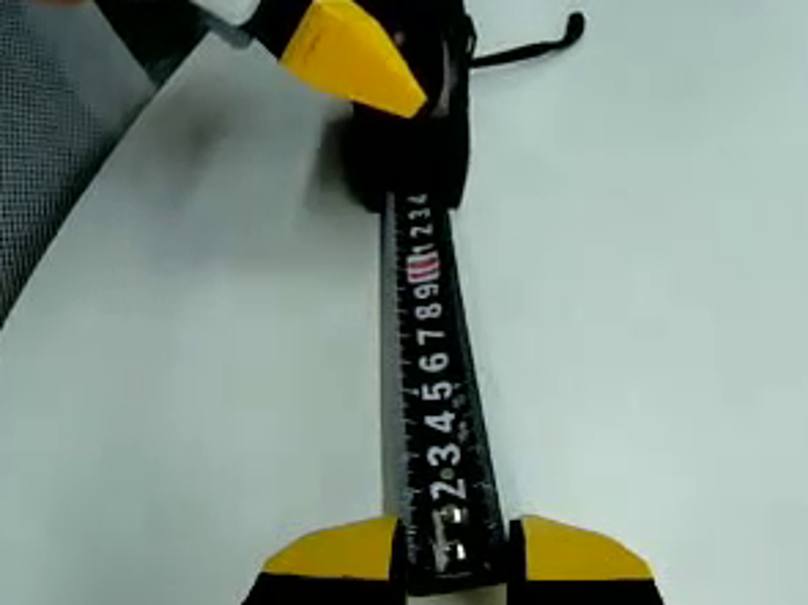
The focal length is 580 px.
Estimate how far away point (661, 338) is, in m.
0.18
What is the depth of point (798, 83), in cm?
33.1
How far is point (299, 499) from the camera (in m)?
0.14
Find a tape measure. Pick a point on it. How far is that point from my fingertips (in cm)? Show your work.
Where the fingertips would meet: pixel (475, 498), depth ≈ 12.5 cm
Tape measure: pixel (447, 499), depth ≈ 12.2 cm
Forward = object depth - fingertip depth = 12.2 - 12.5 = -0.3 cm
Right of the fingertips ≈ -0.6 cm
Down from the fingertips ≈ -0.1 cm
Straight-line distance = √(forward² + right² + down²) = √((-0.3)² + (-0.6)² + (-0.1)²) = 0.7 cm
